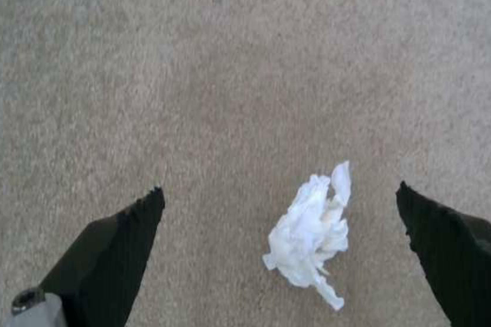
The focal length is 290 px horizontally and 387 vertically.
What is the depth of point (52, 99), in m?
0.240
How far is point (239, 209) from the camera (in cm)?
23.1
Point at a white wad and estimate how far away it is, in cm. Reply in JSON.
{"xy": [308, 235], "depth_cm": 18.9}
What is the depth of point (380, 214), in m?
0.244
